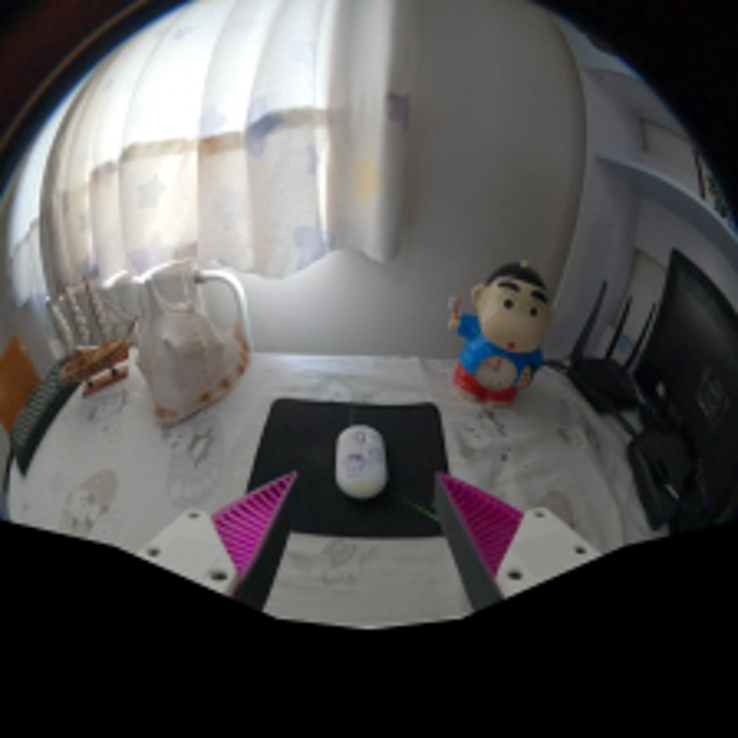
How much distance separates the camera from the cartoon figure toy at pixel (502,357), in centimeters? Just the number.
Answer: 39.2
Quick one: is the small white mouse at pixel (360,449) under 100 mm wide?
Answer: yes
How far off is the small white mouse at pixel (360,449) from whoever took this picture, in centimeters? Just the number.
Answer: 33.6
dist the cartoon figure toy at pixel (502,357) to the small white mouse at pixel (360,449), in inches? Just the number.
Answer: 9.5
